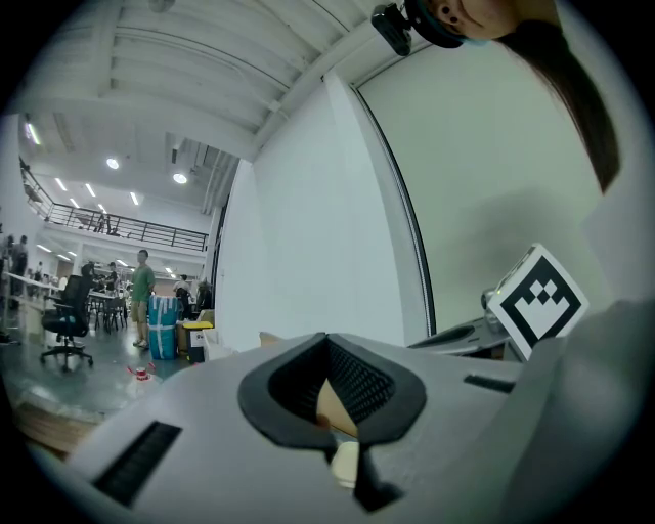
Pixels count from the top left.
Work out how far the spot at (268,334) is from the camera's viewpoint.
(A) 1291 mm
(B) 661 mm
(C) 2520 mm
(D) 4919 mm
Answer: B
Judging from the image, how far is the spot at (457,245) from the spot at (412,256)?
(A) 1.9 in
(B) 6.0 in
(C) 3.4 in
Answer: B
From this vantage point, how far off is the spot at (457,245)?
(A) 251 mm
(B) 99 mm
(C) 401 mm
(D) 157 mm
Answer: C
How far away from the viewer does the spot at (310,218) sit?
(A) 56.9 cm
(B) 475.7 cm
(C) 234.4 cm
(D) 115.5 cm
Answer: A
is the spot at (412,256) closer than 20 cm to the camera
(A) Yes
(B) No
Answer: B
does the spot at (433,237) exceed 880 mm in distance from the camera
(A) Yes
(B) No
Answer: B
